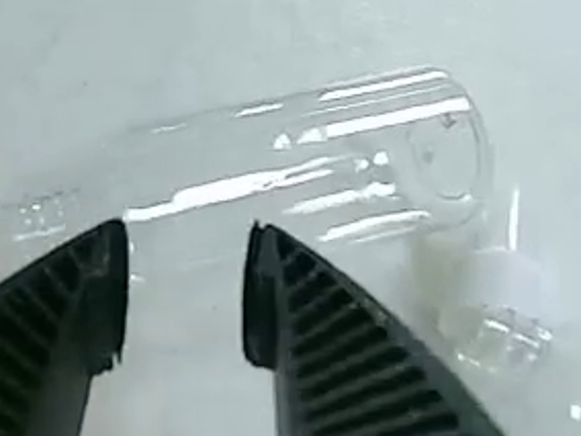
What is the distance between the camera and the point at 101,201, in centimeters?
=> 23.2cm.
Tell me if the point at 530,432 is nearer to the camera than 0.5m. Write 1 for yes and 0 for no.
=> 1
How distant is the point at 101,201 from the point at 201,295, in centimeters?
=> 3.6cm.
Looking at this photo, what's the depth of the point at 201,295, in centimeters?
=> 22.4cm.
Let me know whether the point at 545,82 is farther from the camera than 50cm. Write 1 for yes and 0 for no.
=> 0
